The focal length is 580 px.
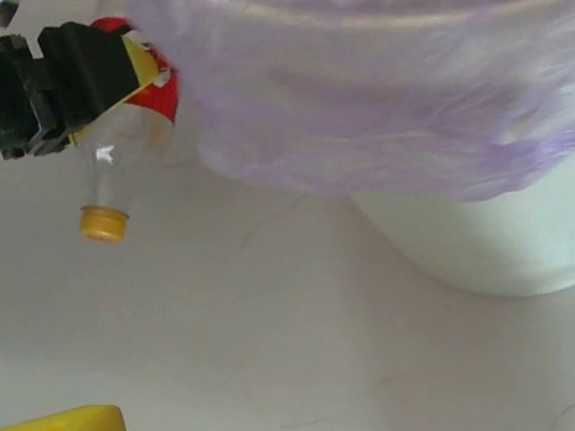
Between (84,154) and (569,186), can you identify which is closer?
(569,186)

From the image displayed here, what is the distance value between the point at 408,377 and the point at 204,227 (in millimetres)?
217

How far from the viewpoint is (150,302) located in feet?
1.622

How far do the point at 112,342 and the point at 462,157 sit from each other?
0.418m

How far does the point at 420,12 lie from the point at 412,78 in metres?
0.015

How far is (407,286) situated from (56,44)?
0.921ft

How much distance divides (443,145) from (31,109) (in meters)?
0.296

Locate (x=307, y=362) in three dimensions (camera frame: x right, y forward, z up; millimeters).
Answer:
(15, 419, -108)

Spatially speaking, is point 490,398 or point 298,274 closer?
point 490,398

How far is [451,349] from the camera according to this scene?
382 millimetres

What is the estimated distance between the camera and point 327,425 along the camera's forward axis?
394 mm

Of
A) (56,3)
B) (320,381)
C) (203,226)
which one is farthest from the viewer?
(56,3)

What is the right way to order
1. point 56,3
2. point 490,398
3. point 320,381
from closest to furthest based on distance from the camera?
point 490,398 → point 320,381 → point 56,3

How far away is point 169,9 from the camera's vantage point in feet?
0.580

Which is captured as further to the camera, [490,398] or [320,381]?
[320,381]

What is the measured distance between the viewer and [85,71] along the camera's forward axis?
373mm

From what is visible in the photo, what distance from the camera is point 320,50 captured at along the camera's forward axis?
0.145 meters

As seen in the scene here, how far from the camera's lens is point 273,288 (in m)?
0.454

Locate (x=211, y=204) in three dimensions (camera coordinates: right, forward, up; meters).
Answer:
(-0.064, 0.511, 0.009)

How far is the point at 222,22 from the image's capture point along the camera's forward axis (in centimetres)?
16.4

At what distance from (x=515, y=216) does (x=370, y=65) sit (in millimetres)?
143

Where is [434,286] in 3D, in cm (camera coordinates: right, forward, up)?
(10.6, 40.4, -5.1)

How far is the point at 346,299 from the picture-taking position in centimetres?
42.7
